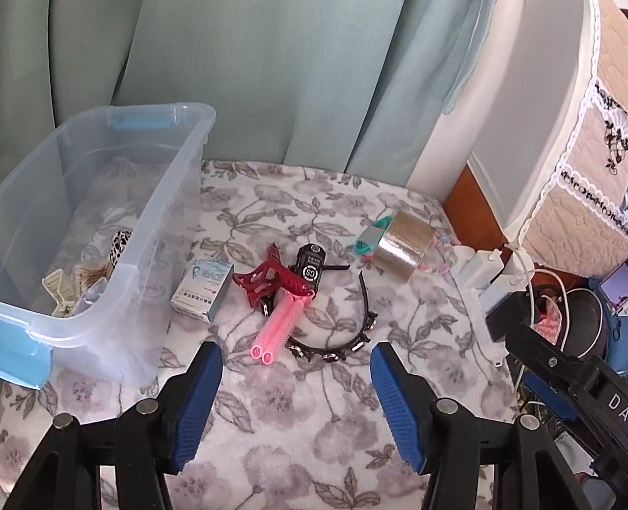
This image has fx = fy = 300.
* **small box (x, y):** <203, 289>
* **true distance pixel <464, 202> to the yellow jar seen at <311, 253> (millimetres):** yellow jar not found
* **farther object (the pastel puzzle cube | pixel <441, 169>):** not in frame
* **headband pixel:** <332, 356>
